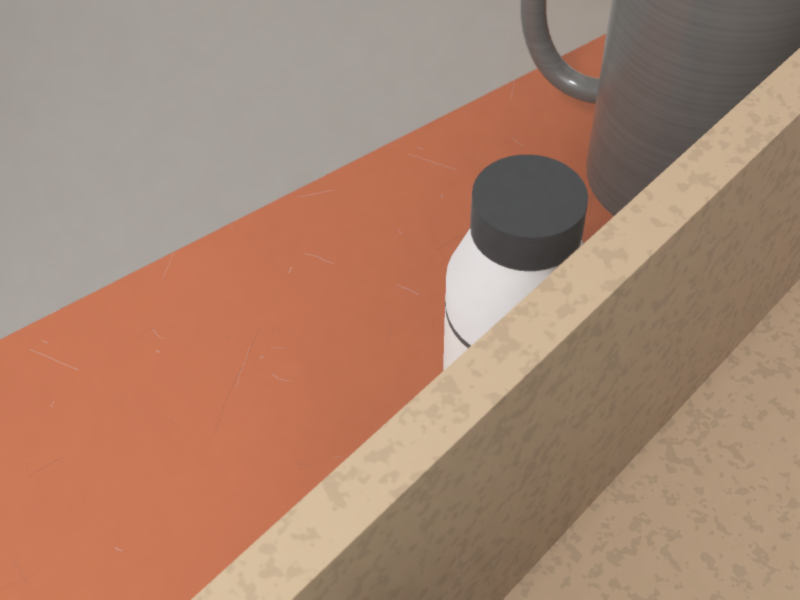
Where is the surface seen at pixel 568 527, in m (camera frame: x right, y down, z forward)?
(0.052, 0.070, 0.353)

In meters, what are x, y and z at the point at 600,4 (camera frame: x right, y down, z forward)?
(0.282, -0.415, 1.617)

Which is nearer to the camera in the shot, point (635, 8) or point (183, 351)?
point (635, 8)

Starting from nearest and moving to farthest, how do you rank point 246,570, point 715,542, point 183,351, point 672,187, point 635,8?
point 246,570 < point 672,187 < point 715,542 < point 635,8 < point 183,351

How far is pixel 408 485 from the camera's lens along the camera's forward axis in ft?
0.757

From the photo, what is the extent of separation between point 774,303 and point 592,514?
0.357 ft

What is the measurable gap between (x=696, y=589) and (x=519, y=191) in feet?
0.441

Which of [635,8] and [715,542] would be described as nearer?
[715,542]

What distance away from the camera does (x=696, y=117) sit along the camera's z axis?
385 mm

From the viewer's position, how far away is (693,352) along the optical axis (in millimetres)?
353

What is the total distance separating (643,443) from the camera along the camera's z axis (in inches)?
14.50

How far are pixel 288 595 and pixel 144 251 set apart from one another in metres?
1.158

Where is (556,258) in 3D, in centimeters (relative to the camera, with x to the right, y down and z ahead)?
(4.0, -1.1, 29.6)

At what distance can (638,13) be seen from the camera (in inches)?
14.68

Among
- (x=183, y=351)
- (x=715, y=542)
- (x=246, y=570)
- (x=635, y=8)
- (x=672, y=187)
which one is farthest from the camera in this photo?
(x=183, y=351)

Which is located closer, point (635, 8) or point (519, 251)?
point (519, 251)

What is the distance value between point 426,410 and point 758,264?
6.21 inches

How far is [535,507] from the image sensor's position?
31.1cm

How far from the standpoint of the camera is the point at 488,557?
30.3cm

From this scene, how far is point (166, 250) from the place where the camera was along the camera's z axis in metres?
1.336

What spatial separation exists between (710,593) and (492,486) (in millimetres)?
106

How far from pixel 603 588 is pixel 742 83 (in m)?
0.167

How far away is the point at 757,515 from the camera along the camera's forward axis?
1.167 ft
